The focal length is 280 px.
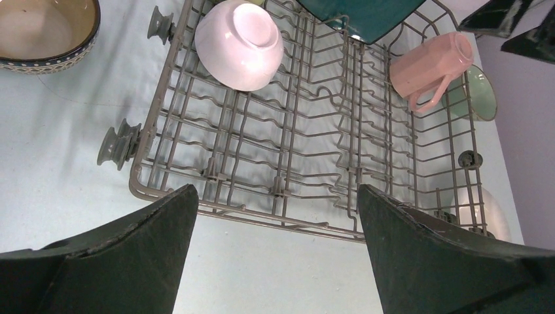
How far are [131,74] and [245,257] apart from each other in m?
0.237

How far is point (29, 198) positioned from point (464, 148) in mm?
701

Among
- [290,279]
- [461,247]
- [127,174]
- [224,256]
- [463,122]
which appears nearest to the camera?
[461,247]

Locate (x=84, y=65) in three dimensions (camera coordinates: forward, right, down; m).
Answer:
(0.282, -0.198, -0.094)

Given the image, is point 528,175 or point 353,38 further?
point 528,175

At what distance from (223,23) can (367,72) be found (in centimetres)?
27.9

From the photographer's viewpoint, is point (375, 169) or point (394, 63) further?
point (394, 63)

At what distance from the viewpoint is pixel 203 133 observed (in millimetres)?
324

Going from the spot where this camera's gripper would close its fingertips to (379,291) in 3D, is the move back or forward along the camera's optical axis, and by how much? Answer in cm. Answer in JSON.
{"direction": "back", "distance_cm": 3.2}

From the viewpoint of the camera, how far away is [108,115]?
28.3cm

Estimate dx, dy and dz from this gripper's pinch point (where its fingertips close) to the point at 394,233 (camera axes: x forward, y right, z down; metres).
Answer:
(-0.049, 0.044, 0.010)

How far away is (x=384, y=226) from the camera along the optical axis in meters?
0.111

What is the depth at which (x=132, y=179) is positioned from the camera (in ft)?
0.642

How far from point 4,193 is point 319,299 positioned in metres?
0.335

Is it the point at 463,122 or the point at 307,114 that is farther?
the point at 463,122

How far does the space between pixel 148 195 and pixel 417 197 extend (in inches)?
16.61

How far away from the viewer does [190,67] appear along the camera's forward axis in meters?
0.334

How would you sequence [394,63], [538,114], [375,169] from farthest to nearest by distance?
[538,114] → [394,63] → [375,169]

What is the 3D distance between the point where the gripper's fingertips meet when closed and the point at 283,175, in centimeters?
21.4

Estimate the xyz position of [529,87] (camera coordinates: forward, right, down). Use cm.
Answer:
(69.1, 62.1, -17.5)

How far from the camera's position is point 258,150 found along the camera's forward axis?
35.4 cm

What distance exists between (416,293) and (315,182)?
0.981 feet

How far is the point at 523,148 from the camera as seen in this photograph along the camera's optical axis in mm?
695

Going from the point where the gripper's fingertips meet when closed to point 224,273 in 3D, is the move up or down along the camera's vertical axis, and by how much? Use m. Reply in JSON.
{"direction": "down", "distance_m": 0.107}

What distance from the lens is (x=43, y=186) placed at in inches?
9.64

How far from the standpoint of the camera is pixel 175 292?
11.9cm

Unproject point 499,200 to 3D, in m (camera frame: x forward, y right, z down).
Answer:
(0.609, 0.481, 0.093)
